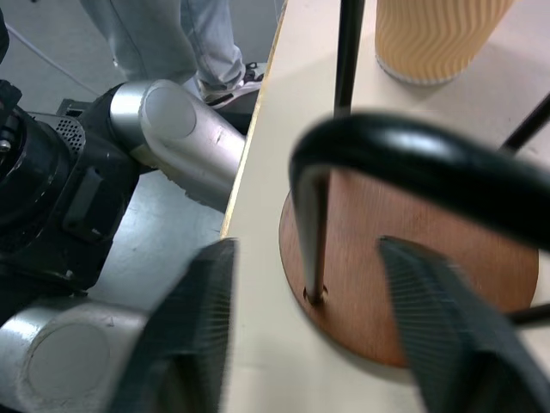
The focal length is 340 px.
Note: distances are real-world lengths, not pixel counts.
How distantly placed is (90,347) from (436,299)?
0.921ft

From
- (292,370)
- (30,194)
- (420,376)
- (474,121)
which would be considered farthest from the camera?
(30,194)

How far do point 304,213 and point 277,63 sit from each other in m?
0.167

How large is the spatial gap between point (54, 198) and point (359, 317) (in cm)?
23.4

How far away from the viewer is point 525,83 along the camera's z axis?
0.609 ft

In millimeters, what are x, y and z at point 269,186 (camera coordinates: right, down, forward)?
(-1, -11, 178)

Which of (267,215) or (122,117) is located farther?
(122,117)

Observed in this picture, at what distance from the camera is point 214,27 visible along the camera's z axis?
2.863ft

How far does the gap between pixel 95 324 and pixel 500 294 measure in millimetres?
279

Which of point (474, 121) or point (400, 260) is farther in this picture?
point (474, 121)

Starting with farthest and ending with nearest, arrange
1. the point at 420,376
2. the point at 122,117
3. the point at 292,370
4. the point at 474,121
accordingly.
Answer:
the point at 122,117 → the point at 474,121 → the point at 292,370 → the point at 420,376

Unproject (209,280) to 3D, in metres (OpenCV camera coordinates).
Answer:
(-0.014, 0.016, 0.076)

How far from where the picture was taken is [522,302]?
0.141m

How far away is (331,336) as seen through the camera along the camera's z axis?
0.143 m

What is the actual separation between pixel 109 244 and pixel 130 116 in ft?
0.404

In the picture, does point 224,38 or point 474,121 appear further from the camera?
point 224,38

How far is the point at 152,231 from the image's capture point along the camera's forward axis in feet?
3.453

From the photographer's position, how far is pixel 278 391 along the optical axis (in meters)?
0.139

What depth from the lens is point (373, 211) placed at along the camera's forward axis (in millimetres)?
161

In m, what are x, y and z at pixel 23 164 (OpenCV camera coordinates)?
(-0.167, -0.028, 0.227)

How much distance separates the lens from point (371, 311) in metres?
0.144

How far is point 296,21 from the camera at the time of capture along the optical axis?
225mm

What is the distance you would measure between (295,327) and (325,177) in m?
0.105
